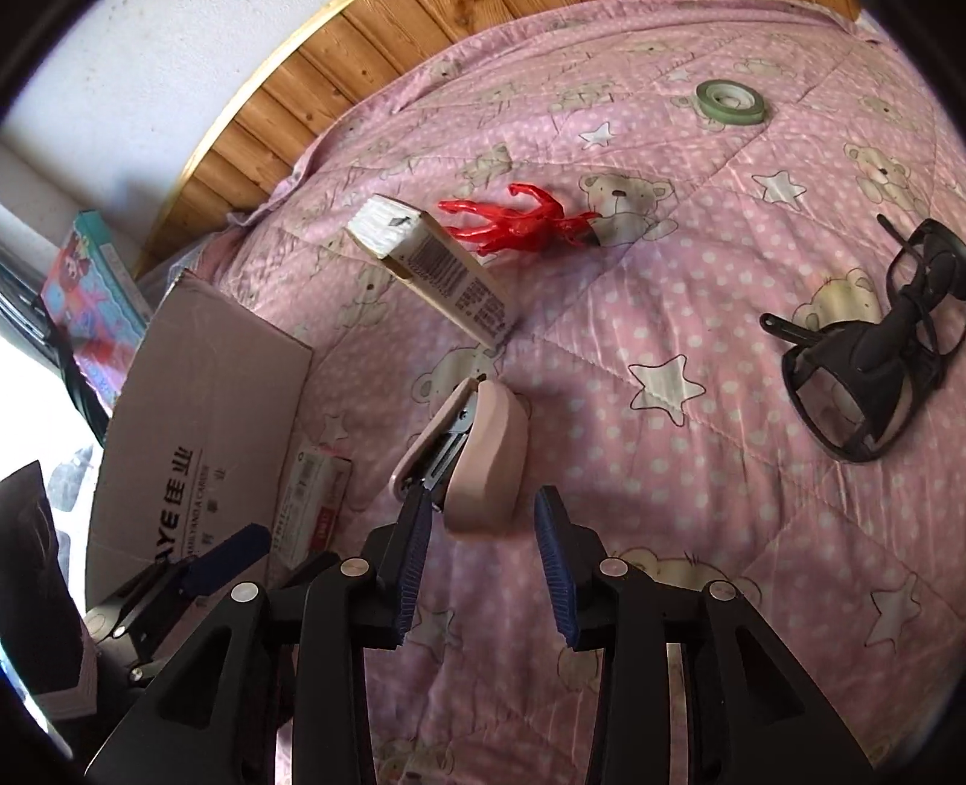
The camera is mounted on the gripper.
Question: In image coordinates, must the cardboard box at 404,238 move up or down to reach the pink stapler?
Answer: down

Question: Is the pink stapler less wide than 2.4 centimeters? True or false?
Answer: false

